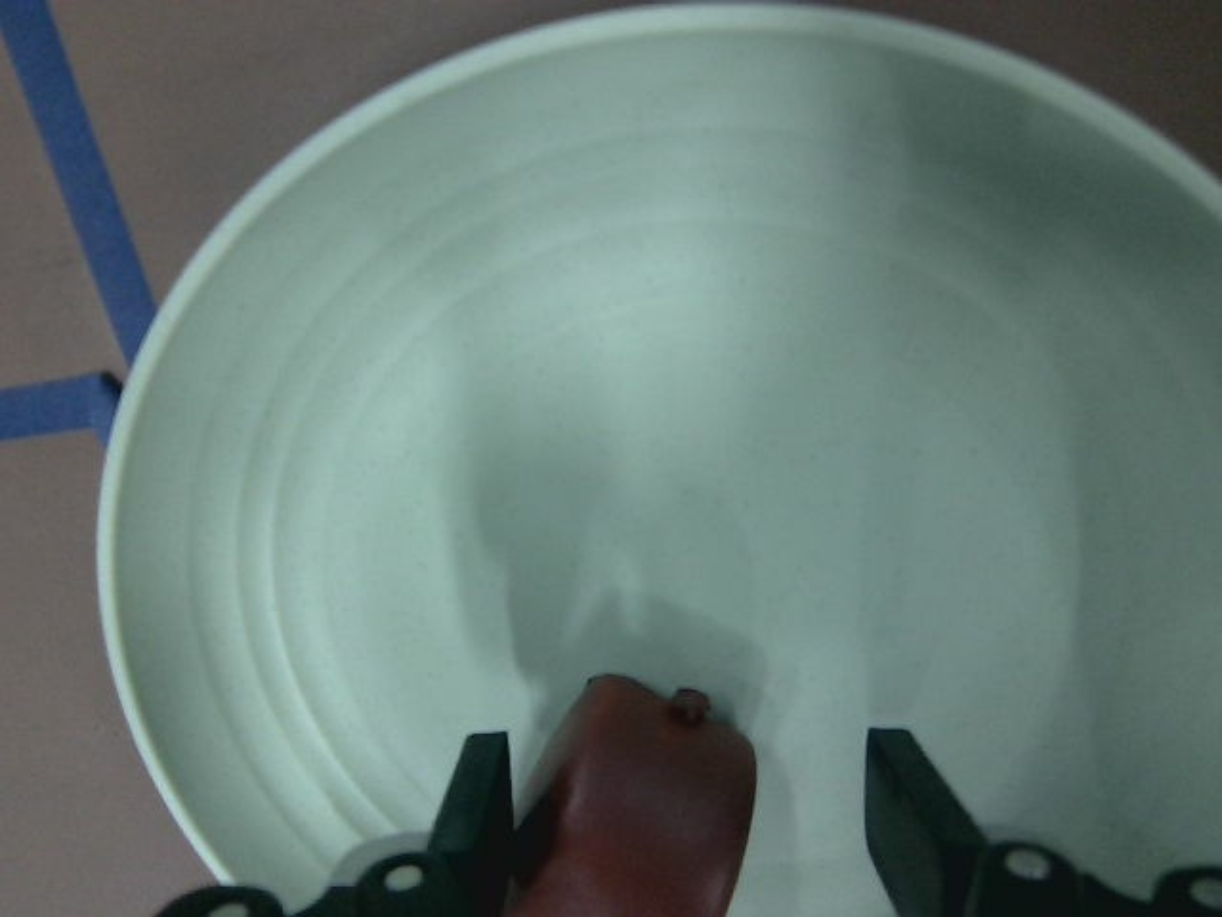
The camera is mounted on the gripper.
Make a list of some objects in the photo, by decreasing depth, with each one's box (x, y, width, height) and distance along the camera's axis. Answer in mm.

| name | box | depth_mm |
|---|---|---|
| blue tape | [0, 373, 120, 72] | 166 |
| dark red toy | [506, 676, 250, 241] | 147 |
| light green plate | [99, 6, 1123, 911] | 144 |
| blue tape | [0, 0, 155, 363] | 143 |

